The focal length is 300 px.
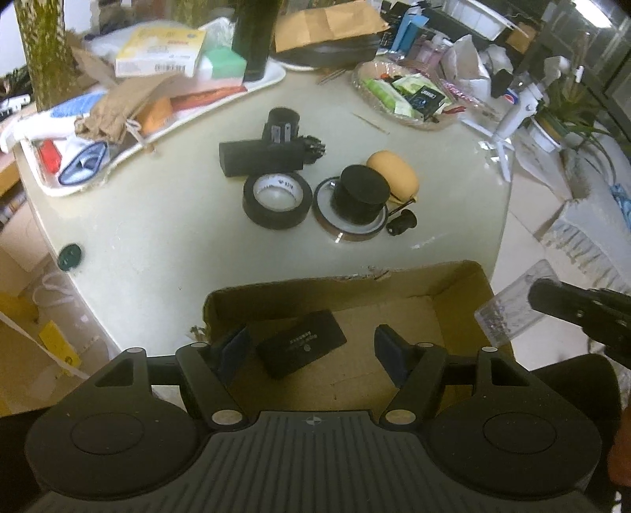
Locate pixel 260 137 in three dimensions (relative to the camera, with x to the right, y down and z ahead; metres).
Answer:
(-0.068, -0.164, 0.357)

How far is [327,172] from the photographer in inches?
13.99

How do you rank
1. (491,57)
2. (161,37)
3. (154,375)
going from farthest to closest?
(491,57), (161,37), (154,375)

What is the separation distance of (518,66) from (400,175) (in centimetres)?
123.4

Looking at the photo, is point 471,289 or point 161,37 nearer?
point 471,289

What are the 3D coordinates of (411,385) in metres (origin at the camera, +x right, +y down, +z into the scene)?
(0.028, 0.035, 0.075)

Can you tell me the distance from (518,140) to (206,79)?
4.584 feet

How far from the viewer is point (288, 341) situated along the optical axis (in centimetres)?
22.3

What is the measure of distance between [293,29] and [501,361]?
54.3cm

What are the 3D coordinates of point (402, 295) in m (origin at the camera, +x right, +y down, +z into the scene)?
(0.086, 0.031, 0.269)

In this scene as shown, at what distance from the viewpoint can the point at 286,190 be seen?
325mm

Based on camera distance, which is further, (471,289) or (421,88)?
(421,88)

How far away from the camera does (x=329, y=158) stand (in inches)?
14.50

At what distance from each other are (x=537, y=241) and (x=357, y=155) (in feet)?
4.43

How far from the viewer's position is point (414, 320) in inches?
10.89

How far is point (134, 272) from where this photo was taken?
23.7 cm

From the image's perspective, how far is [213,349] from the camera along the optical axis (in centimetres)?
10.9

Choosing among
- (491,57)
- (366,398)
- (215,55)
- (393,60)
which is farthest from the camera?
(491,57)

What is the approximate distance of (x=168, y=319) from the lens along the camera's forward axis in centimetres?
22.7

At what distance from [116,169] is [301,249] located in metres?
0.24

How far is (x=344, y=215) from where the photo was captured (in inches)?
12.36

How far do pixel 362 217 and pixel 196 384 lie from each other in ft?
0.87

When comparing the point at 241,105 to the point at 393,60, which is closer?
the point at 241,105
